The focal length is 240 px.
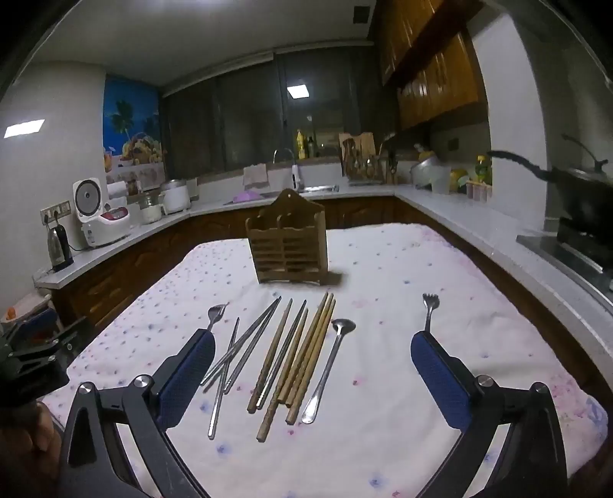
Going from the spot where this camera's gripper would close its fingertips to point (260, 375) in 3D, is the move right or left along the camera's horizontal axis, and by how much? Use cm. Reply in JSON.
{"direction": "left", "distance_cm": 6.3}

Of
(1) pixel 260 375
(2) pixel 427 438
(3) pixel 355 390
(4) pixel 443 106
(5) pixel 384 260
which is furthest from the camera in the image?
(4) pixel 443 106

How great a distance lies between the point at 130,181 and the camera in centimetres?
149.1

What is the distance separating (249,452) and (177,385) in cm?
16.3

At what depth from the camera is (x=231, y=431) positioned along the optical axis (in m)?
0.184

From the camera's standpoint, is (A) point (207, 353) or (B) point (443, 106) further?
(B) point (443, 106)

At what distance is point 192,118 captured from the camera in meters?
1.898

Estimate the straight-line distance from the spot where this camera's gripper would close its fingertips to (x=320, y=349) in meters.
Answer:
0.182

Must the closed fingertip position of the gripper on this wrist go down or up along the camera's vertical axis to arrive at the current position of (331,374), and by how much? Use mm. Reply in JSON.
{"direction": "down", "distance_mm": 94}

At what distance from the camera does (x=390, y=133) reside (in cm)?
178.5

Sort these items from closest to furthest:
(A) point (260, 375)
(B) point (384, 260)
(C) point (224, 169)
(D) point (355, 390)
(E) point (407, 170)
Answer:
(D) point (355, 390) < (A) point (260, 375) < (B) point (384, 260) < (E) point (407, 170) < (C) point (224, 169)

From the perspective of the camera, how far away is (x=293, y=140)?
1926mm

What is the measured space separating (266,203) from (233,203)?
297 mm

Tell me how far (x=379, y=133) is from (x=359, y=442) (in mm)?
2162

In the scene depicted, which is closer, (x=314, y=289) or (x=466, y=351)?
(x=466, y=351)

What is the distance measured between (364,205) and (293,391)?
1321 mm

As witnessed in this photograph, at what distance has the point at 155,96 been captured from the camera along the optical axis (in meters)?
1.651

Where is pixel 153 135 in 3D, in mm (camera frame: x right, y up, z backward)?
(-1640, 1323, -1766)

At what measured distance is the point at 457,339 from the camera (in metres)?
0.262

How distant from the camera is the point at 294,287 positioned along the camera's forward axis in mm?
457

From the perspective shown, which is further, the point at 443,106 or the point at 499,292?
the point at 443,106

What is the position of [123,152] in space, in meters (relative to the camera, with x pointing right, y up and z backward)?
(-1.668, 0.983, -1.423)

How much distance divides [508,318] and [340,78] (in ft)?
7.408

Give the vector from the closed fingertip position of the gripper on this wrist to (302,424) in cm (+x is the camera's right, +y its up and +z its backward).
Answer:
(-1.0, -12.2, -6.4)

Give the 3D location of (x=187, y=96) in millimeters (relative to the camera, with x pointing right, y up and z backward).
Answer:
(-1334, 1786, -1797)

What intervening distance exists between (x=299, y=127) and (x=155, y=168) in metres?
1.508

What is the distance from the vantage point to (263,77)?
171.5cm
